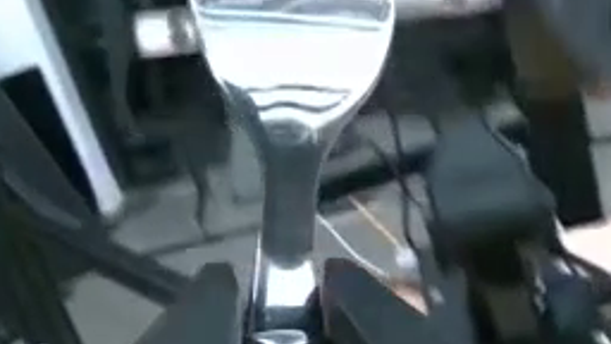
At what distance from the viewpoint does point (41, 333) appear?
24.17 inches

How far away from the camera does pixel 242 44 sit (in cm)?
11.0

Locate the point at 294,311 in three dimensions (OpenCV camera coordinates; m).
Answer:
(-0.002, 0.017, 0.098)

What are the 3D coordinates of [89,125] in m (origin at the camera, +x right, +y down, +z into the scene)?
(-1.024, -0.220, 3.557)

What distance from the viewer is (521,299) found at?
0.596m

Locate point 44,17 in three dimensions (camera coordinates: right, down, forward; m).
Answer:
(-1.199, -0.706, 3.412)

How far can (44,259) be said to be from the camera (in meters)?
0.597

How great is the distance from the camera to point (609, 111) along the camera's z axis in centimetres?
307.8

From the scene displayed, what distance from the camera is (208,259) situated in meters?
2.869

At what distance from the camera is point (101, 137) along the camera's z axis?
3.598 m

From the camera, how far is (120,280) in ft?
2.009

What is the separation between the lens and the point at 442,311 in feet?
2.113
